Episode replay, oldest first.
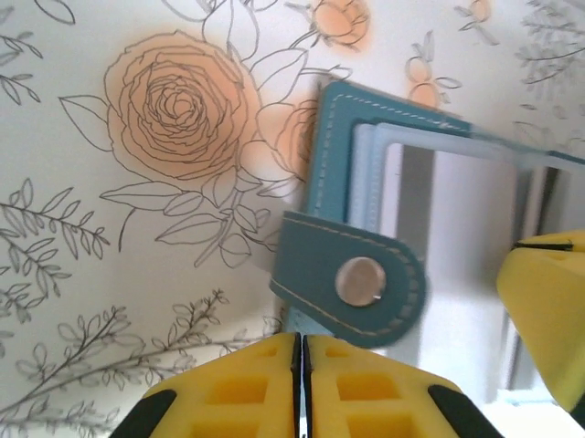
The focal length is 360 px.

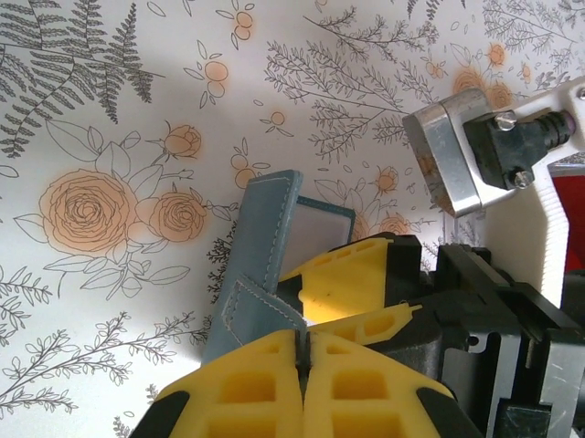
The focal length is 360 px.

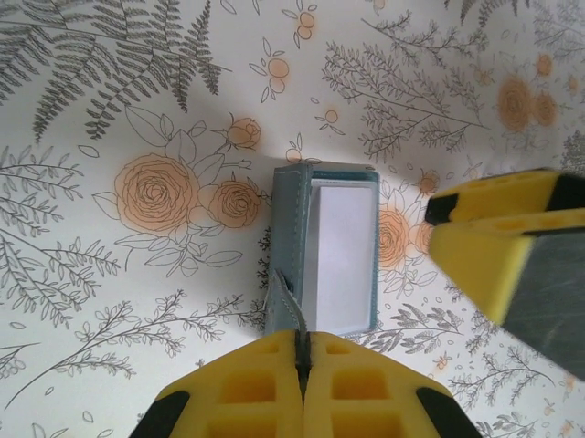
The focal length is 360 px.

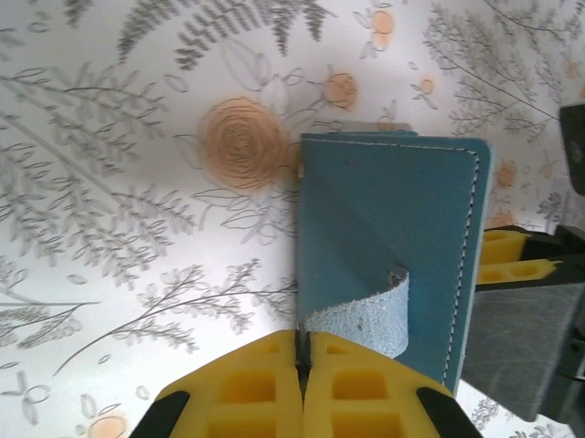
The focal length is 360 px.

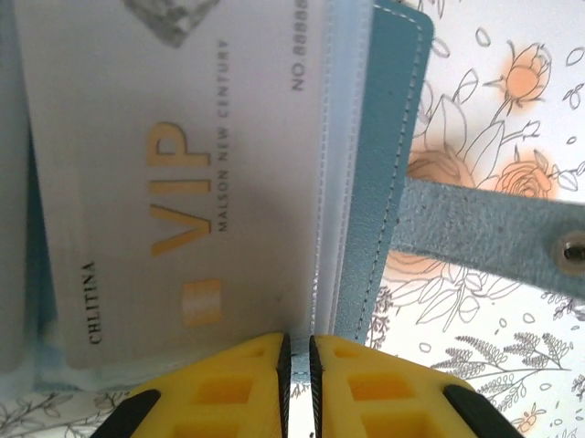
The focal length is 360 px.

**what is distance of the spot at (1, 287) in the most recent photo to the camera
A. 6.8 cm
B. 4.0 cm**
A

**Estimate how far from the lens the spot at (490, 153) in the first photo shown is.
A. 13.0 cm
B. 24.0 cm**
A

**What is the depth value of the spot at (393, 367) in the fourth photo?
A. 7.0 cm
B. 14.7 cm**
A

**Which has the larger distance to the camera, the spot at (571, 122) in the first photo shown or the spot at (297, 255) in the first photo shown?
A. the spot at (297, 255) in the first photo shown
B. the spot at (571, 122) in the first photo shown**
B

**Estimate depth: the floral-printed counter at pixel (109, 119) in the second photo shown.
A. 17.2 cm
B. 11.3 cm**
A

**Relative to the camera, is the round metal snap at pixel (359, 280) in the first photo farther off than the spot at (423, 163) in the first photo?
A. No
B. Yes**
A

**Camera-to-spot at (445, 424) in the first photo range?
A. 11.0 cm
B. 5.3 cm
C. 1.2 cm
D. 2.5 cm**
B

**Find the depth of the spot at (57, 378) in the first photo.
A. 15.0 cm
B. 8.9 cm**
B

